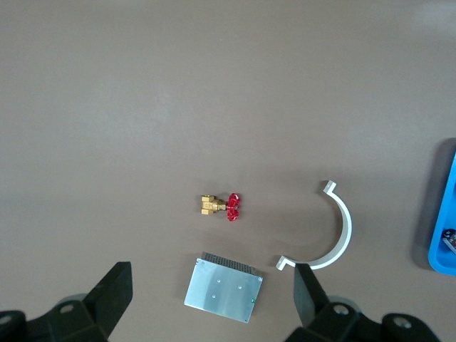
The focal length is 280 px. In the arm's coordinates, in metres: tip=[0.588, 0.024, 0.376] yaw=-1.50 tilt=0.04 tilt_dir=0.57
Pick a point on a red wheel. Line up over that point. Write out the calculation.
Red wheel: pixel (234, 206)
Going straight down, the gripper lands at: (228, 197)
Offset right in the picture ≈ 0.010 m
Offset up in the picture ≈ -0.017 m
Picture right, in the arm's axes = (cos(yaw), sin(yaw)) = (cos(-1.50), sin(-1.50)) = (0.071, -0.997)
Picture up, in the arm's axes = (-sin(yaw), cos(yaw)) = (0.997, 0.071)
Move = offset right × picture right + offset up × picture up = 0.010 × (0.071, -0.997) + (-0.017) × (0.997, 0.071) = (-0.016, -0.011) m
Target = tip + move = (0.588, 0.024) + (-0.016, -0.011) = (0.572, 0.013) m
Distance to move = √((-0.016)² + (-0.011)²) = 0.019 m
Already lined up (within 0.02 m)? 0.019 < 0.02, so yes
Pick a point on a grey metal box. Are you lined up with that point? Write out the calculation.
Grey metal box: pixel (222, 291)
Going straight down, the gripper lands at: (228, 197)
Offset right in the picture ≈ -0.015 m
Offset up in the picture ≈ -0.180 m
Picture right, in the arm's axes = (cos(yaw), sin(yaw)) = (cos(-1.50), sin(-1.50)) = (0.071, -0.997)
Picture up, in the arm's axes = (-sin(yaw), cos(yaw)) = (0.997, 0.071)
Move = offset right × picture right + offset up × picture up = -0.015 × (0.071, -0.997) + (-0.180) × (0.997, 0.071) = (-0.181, 0.002) m
Target = tip + move = (0.588, 0.024) + (-0.181, 0.002) = (0.407, 0.026) m
Distance to move = √((-0.181)² + 0.002²) = 0.181 m
Lined up (within 0.02 m)? 0.181 ≥ 0.02, so no
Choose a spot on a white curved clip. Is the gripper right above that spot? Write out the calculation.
White curved clip: pixel (346, 231)
Going straight down, the gripper lands at: (228, 197)
Offset right in the picture ≈ 0.224 m
Offset up in the picture ≈ -0.071 m
Picture right, in the arm's axes = (cos(yaw), sin(yaw)) = (cos(-1.50), sin(-1.50)) = (0.071, -0.997)
Picture up, in the arm's axes = (-sin(yaw), cos(yaw)) = (0.997, 0.071)
Move = offset right × picture right + offset up × picture up = 0.224 × (0.071, -0.997) + (-0.071) × (0.997, 0.071) = (-0.055, -0.228) m
Target = tip + move = (0.588, 0.024) + (-0.055, -0.228) = (0.533, -0.204) m
Distance to move = √((-0.055)² + (-0.228)²) = 0.235 m
Lined up (within 0.02 m)? 0.235 ≥ 0.02, so no
